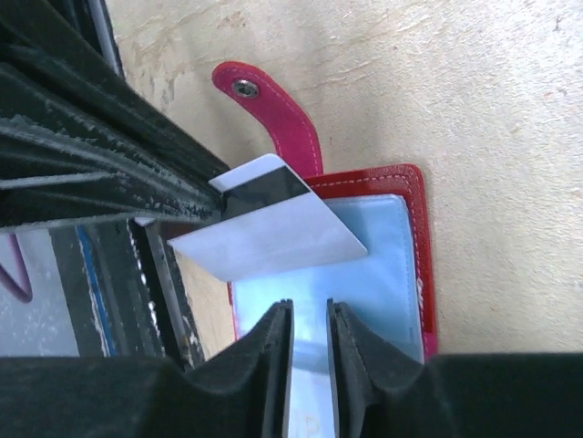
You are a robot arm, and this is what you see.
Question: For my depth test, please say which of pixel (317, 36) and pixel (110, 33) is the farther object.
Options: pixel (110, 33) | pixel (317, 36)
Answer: pixel (110, 33)

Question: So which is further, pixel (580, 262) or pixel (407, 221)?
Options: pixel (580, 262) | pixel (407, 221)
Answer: pixel (407, 221)

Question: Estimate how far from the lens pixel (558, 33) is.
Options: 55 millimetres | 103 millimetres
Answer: 103 millimetres

